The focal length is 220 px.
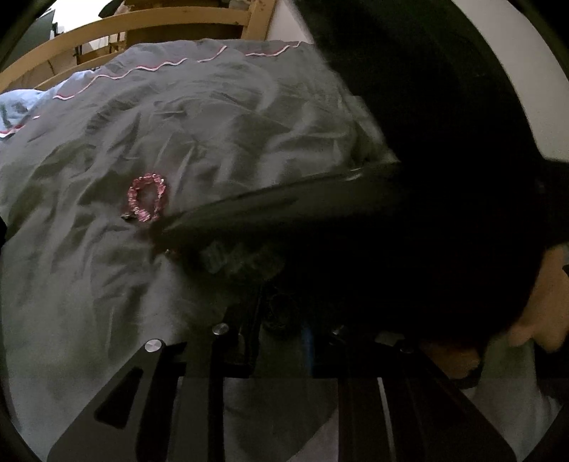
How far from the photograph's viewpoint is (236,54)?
29.3 centimetres

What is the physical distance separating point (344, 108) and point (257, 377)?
32.8 centimetres

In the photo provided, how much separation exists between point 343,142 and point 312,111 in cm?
4.6

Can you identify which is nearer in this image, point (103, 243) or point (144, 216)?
point (103, 243)

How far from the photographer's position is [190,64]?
0.278 meters

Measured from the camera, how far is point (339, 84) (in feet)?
1.048

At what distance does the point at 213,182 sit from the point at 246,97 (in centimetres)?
12.4

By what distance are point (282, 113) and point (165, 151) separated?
0.118 meters

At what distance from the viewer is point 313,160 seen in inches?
6.86

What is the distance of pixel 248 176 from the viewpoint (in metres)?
0.153

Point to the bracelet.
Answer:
(147,197)

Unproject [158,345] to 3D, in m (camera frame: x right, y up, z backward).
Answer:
(-0.048, -0.042, -0.067)

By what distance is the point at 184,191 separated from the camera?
132 millimetres

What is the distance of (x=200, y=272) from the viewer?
0.371 ft

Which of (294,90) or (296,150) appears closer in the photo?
(296,150)

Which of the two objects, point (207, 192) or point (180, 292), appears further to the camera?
point (207, 192)

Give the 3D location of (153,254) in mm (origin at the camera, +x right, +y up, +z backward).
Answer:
(-73, -11, -109)

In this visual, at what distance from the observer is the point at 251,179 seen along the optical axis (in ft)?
0.501
